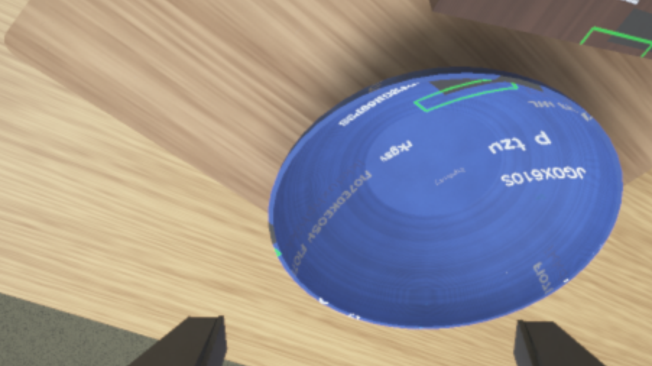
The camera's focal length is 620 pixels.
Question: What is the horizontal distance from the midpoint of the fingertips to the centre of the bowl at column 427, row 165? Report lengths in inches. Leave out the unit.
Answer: 5

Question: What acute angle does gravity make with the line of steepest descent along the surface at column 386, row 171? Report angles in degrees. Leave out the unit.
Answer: 90

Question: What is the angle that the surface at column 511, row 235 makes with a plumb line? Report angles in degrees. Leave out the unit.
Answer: 55

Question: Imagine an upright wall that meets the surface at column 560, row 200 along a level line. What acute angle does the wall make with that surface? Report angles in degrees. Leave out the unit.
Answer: 51

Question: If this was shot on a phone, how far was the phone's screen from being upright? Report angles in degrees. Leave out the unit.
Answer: 48

